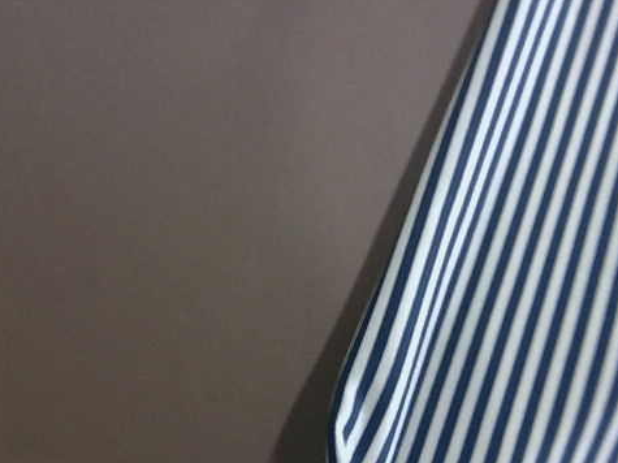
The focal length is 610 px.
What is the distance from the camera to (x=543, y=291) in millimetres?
182

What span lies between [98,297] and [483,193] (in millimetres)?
118

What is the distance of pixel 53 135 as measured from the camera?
0.591 ft

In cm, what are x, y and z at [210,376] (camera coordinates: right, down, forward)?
(-2.8, 4.2, 17.3)

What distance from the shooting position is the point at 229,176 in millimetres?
180

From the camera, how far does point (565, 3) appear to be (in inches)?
7.42

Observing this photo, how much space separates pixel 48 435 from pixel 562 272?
15.7 centimetres

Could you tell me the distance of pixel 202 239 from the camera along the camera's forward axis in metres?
0.178

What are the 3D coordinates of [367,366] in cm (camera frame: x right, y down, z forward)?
(1.7, 3.9, 17.4)

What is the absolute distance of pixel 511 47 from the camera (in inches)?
7.32

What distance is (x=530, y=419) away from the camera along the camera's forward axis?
0.179 metres

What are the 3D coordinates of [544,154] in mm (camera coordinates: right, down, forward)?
(72, -24, 185)

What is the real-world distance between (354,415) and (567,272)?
0.077 metres

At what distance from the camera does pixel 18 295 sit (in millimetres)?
174

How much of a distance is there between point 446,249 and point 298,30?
0.080m

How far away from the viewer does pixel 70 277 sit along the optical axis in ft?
0.576

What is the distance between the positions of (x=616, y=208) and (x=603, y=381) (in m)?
0.052

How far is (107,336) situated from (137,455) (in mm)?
35
